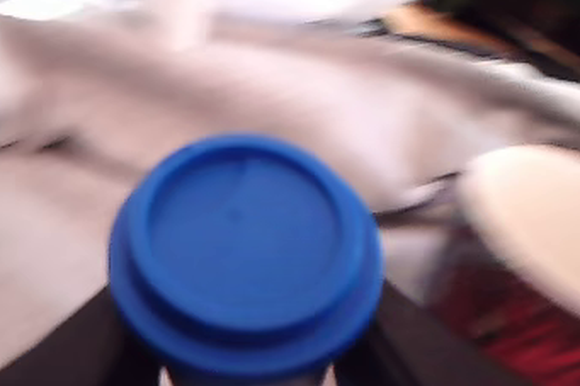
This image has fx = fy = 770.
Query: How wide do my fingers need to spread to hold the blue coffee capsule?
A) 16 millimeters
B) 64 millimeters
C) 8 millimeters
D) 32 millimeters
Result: D
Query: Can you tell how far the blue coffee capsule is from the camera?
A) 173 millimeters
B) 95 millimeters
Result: B
